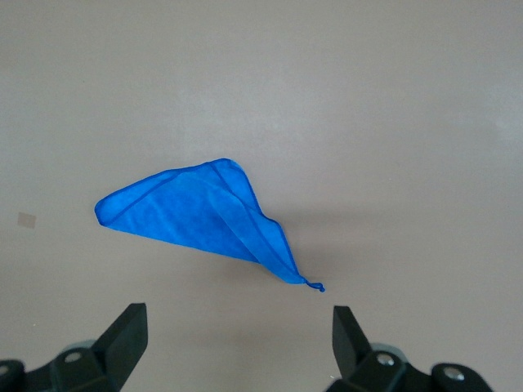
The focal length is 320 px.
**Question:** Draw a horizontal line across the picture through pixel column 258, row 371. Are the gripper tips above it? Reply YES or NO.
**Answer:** YES

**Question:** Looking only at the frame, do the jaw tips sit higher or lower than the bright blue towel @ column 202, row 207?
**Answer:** Lower

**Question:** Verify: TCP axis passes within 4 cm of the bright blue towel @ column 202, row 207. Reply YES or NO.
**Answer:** NO

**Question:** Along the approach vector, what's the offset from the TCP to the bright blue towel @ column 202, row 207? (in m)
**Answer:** About 0.38 m

